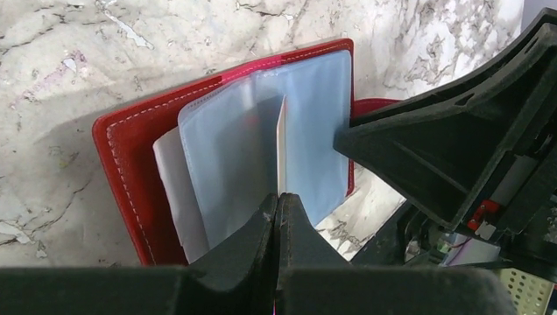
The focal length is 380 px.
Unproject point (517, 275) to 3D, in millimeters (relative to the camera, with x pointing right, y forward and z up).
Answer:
(425, 650, -210)

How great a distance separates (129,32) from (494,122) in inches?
5.99

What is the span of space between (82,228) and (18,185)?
0.03 m

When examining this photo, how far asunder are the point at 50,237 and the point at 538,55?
18.7cm

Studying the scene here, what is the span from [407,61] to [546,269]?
0.699 ft

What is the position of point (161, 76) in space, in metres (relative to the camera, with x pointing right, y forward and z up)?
(-0.045, 0.148, 0.031)

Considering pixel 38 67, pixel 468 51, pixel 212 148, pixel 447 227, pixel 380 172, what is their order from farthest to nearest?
pixel 468 51
pixel 380 172
pixel 447 227
pixel 212 148
pixel 38 67

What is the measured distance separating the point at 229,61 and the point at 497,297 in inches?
6.01

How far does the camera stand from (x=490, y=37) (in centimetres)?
41.3

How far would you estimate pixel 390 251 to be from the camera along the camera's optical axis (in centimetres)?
33.8

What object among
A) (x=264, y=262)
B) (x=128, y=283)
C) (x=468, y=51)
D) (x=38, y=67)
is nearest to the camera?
(x=128, y=283)

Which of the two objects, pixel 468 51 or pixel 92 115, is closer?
pixel 92 115

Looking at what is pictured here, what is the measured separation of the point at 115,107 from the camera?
0.14m

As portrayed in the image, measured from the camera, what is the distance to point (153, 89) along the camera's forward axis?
146 mm

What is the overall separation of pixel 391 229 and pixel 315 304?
321 millimetres

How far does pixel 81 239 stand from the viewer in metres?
0.14

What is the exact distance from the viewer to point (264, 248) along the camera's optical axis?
91mm

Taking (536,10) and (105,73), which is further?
(536,10)

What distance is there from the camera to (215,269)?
3.04 inches

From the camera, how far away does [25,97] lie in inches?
4.66

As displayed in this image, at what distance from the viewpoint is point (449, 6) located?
1.047 feet

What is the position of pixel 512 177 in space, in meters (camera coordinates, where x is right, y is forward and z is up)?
(0.106, 0.165, -0.009)

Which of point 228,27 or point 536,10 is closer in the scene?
point 228,27
